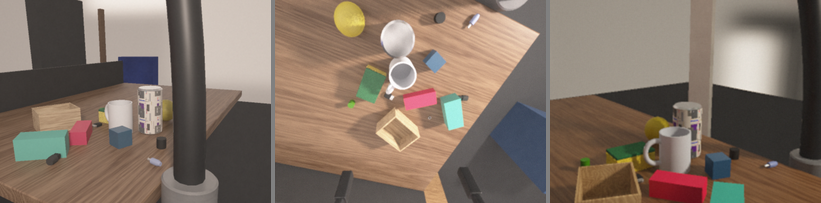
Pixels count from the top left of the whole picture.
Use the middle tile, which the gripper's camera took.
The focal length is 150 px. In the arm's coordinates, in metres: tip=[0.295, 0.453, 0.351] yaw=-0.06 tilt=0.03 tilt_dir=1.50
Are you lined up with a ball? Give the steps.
Ball: pixel (349, 19)
Spot straight below the gripper: (394, 70)
Gap right in the picture: about -0.096 m
Gap up in the picture: about 0.118 m
Picture right, in the arm's axes = (cos(yaw), sin(yaw)) = (cos(-0.06), sin(-0.06)) = (0.998, -0.060)
Picture up, in the arm's axes = (-sin(yaw), cos(yaw)) = (0.060, 0.998)
Move = gap right * picture right + gap up * picture up = -0.096 * (0.998, -0.060) + 0.118 * (0.060, 0.998) = (-0.089, 0.124) m
New position = tip + move = (0.295, 0.453) + (-0.089, 0.124) = (0.206, 0.577) m
Distance to move = sqrt((-0.089)^2 + 0.124^2) = 0.153 m
Lined up (within 0.02 m)? 0.153 >= 0.02, so no
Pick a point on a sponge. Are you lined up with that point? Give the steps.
Sponge: pixel (371, 84)
Spot straight below the gripper: (394, 70)
Gap right in the picture: about -0.066 m
Gap up in the picture: about -0.029 m
Picture right, in the arm's axes = (cos(yaw), sin(yaw)) = (cos(-0.06), sin(-0.06)) = (0.998, -0.060)
Picture up, in the arm's axes = (-sin(yaw), cos(yaw)) = (0.060, 0.998)
Move = gap right * picture right + gap up * picture up = -0.066 * (0.998, -0.060) + (-0.029) * (0.060, 0.998) = (-0.068, -0.025) m
New position = tip + move = (0.295, 0.453) + (-0.068, -0.025) = (0.227, 0.428) m
Distance to move = sqrt((-0.068)^2 + (-0.025)^2) = 0.072 m
Lined up (within 0.02 m)? 0.072 >= 0.02, so no
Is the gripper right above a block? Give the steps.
Block: pixel (434, 61)
Spot straight below the gripper: (394, 70)
Gap right in the picture: about 0.101 m
Gap up in the picture: about 0.028 m
Picture right, in the arm's axes = (cos(yaw), sin(yaw)) = (cos(-0.06), sin(-0.06)) = (0.998, -0.060)
Picture up, in the arm's axes = (-sin(yaw), cos(yaw)) = (0.060, 0.998)
Move = gap right * picture right + gap up * picture up = 0.101 * (0.998, -0.060) + 0.028 * (0.060, 0.998) = (0.102, 0.022) m
New position = tip + move = (0.295, 0.453) + (0.102, 0.022) = (0.397, 0.475) m
Distance to move = sqrt(0.102^2 + 0.022^2) = 0.104 m
Lined up (within 0.02 m)? 0.104 >= 0.02, so no
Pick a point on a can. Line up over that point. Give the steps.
Can: pixel (398, 39)
Spot straight below the gripper: (394, 70)
Gap right in the picture: about 0.003 m
Gap up in the picture: about 0.084 m
Picture right, in the arm's axes = (cos(yaw), sin(yaw)) = (cos(-0.06), sin(-0.06)) = (0.998, -0.060)
Picture up, in the arm's axes = (-sin(yaw), cos(yaw)) = (0.060, 0.998)
Move = gap right * picture right + gap up * picture up = 0.003 * (0.998, -0.060) + 0.084 * (0.060, 0.998) = (0.008, 0.084) m
New position = tip + move = (0.295, 0.453) + (0.008, 0.084) = (0.303, 0.537) m
Distance to move = sqrt(0.008^2 + 0.084^2) = 0.084 m
Lined up to begin with (within 0.02 m)? 0.084 >= 0.02, so no
